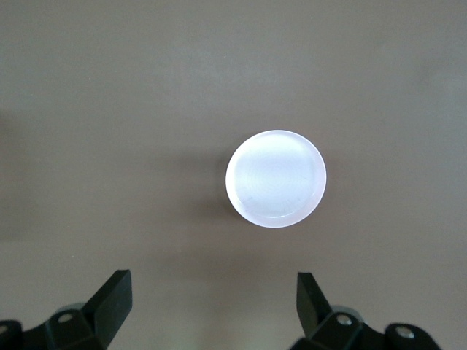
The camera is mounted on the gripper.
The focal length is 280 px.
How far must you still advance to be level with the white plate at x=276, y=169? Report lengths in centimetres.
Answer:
The white plate at x=276, y=169: 37 cm.
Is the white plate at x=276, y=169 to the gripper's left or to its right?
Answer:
Going by the photo, right.
